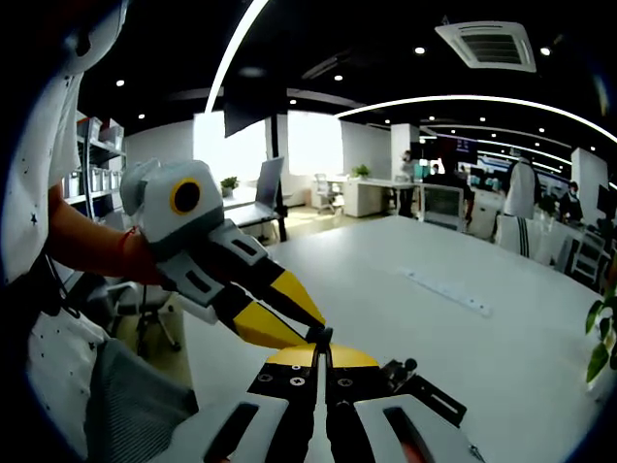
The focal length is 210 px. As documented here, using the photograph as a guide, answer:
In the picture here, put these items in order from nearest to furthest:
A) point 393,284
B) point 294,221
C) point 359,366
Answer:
point 359,366 → point 393,284 → point 294,221

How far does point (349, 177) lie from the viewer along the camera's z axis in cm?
479.7

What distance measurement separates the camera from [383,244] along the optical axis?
2.520 feet

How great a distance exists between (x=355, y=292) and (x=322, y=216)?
3.897 meters

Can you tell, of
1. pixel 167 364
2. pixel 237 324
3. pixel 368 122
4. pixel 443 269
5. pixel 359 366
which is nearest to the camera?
pixel 359 366

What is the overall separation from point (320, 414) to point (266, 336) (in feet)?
0.669

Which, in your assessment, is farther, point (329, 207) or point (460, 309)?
point (329, 207)

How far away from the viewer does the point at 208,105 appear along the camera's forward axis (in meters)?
3.032

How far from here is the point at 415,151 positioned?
3.398m

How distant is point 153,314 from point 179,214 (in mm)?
1512

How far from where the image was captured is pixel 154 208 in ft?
0.385

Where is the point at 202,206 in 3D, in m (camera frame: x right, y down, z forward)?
(-0.086, -0.022, 0.152)

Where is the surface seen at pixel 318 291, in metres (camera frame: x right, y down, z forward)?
(0.025, 0.149, 0.496)

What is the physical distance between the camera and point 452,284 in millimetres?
462

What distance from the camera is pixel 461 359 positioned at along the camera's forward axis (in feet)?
0.775

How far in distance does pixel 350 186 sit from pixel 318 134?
1895mm

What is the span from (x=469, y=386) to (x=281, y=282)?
342 millimetres

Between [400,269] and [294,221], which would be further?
[294,221]

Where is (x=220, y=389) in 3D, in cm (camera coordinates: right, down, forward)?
(-14.3, 24.3, 23.1)

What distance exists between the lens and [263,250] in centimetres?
16.6

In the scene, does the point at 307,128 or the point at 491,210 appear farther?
the point at 307,128

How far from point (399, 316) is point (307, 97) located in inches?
186.62

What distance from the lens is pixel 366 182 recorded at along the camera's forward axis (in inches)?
151.71
